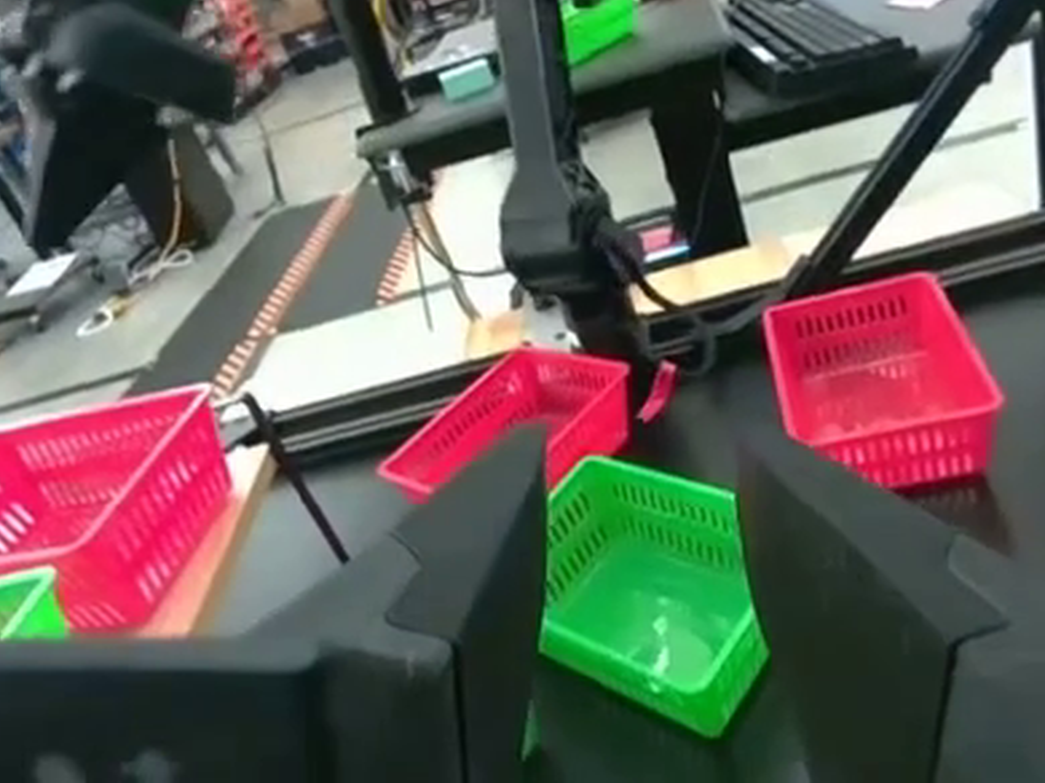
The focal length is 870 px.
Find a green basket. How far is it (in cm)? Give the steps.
Pixel: (649, 626)
Endpoints: (626, 696), (683, 481)
Size in pixels = sqrt((683 - 626)^2 + (696 - 481)^2) = 222 px
True size: about 12.1 cm
Depth = focal length * true size / size in pixels = 870 * 12.1 / 222 = 47.4 cm
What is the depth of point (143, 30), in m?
0.352
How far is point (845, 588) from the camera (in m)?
0.072
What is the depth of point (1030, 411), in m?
0.574
